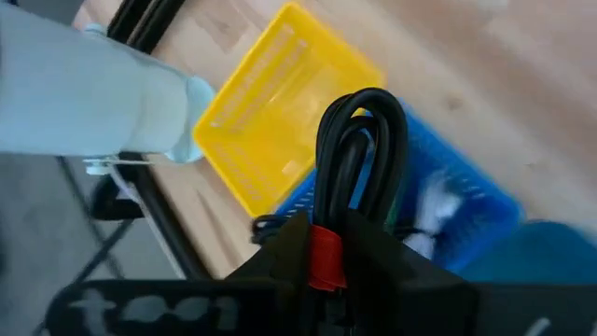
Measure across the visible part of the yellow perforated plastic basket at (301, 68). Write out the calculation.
Actual size: about 14.5 cm
Opposite edges: (223, 177), (339, 38)
Size in pixels = sqrt((339 - 223)^2 + (177 - 38)^2) = 181 px
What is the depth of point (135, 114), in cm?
27.3
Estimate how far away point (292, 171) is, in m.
0.294
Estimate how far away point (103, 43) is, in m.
0.256
